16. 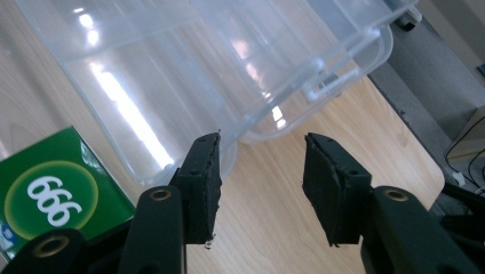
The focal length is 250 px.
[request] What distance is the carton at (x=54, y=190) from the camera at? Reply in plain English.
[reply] I'd say 16.7 centimetres.
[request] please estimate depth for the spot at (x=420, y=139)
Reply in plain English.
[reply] I'd estimate 135.2 centimetres.
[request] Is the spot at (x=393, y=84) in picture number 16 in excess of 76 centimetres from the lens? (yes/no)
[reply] Yes
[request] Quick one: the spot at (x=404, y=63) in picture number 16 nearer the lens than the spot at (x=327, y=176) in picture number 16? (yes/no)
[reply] No
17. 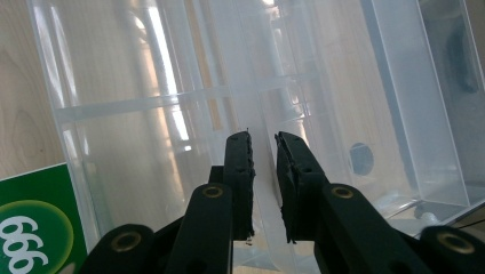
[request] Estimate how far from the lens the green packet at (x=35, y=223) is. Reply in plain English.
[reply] About 15.0 centimetres from the camera.
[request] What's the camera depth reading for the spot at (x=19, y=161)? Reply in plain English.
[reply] About 21.5 centimetres from the camera.
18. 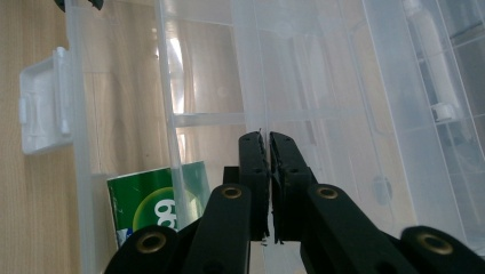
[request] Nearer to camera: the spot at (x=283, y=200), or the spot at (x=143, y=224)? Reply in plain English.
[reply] Closer: the spot at (x=283, y=200)
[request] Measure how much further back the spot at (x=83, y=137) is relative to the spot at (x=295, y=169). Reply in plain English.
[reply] That's about 8.6 centimetres.
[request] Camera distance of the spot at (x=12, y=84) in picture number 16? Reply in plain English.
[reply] I'd say 25.2 centimetres.
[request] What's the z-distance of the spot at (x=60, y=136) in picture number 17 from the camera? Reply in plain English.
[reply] I'd estimate 22.7 centimetres.
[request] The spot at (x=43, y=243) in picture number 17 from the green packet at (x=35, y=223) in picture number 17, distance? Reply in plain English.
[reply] I get 1.4 centimetres.
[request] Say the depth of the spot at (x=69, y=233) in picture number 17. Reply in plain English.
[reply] The camera is 15.5 centimetres from the spot at (x=69, y=233) in picture number 17.
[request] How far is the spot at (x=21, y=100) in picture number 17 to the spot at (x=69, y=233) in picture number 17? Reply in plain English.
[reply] I'd say 14.5 centimetres.
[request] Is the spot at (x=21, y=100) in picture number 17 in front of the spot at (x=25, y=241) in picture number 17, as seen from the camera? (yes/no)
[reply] No
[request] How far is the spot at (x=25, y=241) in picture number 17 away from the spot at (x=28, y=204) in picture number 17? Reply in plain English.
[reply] I get 2.1 centimetres.
